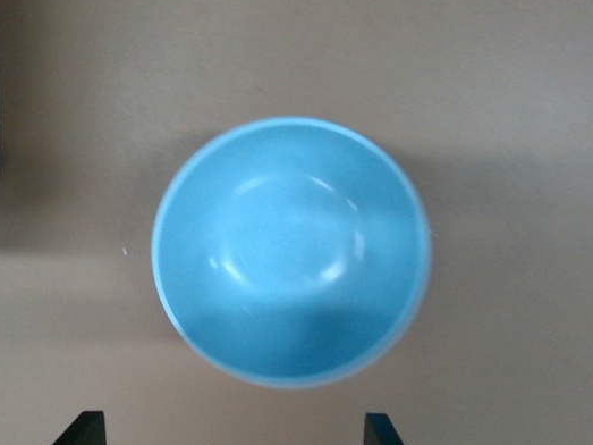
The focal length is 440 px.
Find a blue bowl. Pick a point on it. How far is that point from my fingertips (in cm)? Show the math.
Where the fingertips would meet: at (234, 439), depth ~ 16.4 cm
Blue bowl: at (293, 233), depth ~ 25.9 cm
Forward = object depth - fingertip depth = 25.9 - 16.4 = 9.5 cm
Right of the fingertips ~ 2.9 cm
Down from the fingertips ~ -8.5 cm
Distance = sqrt(forward**2 + right**2 + down**2) = sqrt(9.5**2 + 2.9**2 + (-8.5)**2) = 13.1 cm
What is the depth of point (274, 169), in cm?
24.4
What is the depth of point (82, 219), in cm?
26.3
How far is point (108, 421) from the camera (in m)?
0.30
